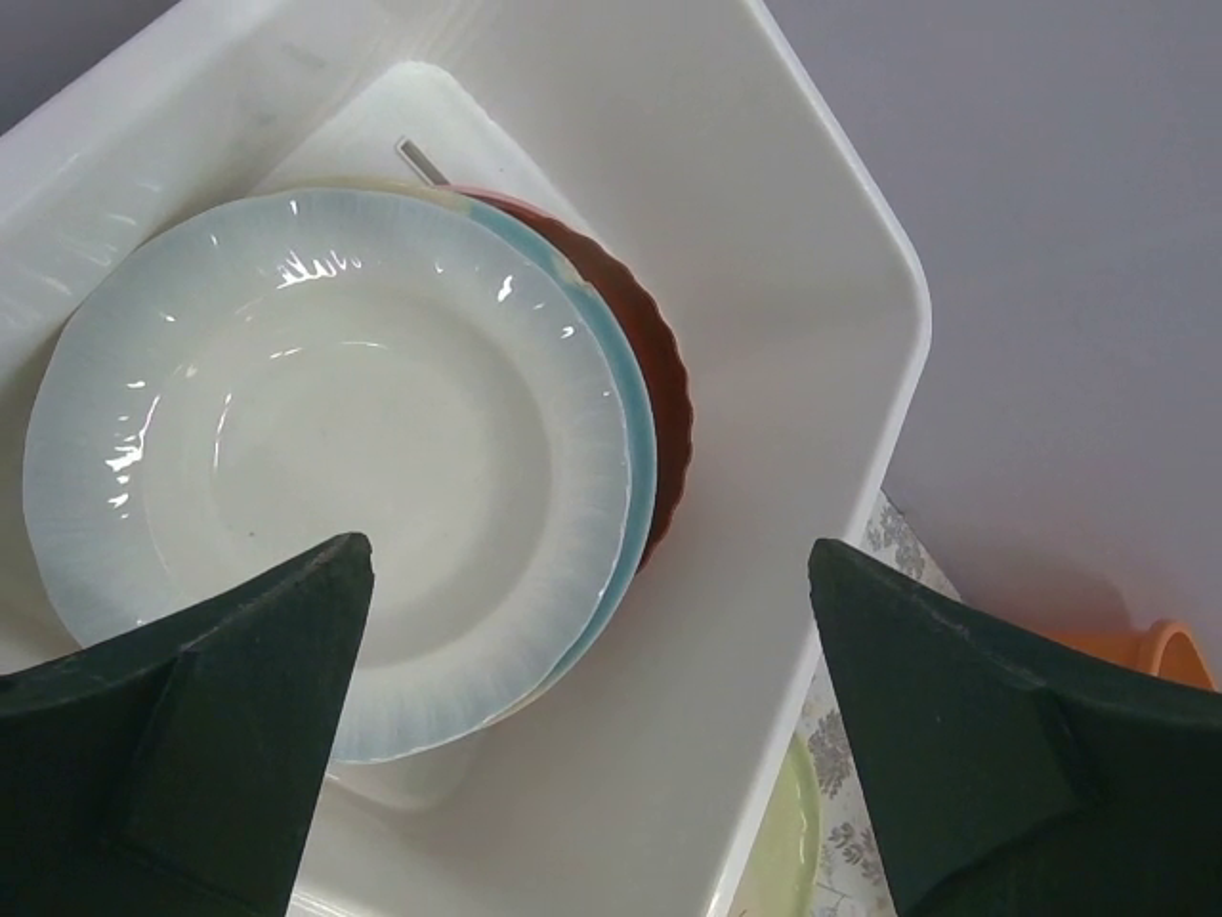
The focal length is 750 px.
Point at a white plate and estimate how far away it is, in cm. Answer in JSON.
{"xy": [316, 363], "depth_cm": 26.2}
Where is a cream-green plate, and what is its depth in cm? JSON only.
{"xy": [778, 879], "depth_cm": 44.4}
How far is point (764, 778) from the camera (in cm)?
26.0
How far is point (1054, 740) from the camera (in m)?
0.07
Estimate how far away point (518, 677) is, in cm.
26.1
